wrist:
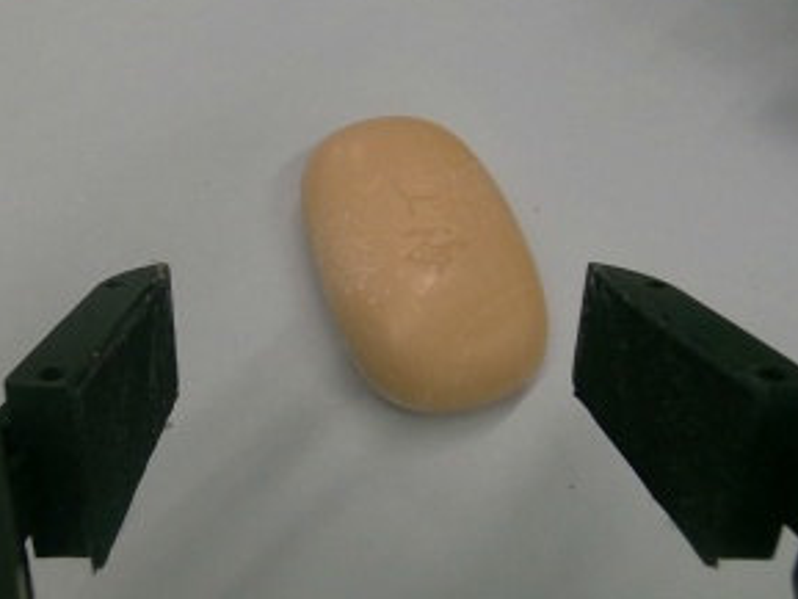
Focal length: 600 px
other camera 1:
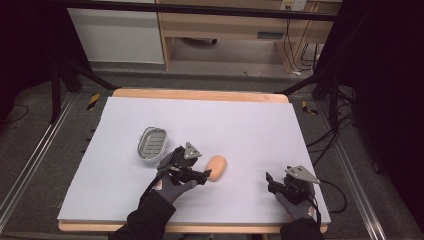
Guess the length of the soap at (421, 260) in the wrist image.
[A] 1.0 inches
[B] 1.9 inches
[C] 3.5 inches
C
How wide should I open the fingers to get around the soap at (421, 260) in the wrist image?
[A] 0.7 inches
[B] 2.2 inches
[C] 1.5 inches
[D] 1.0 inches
B
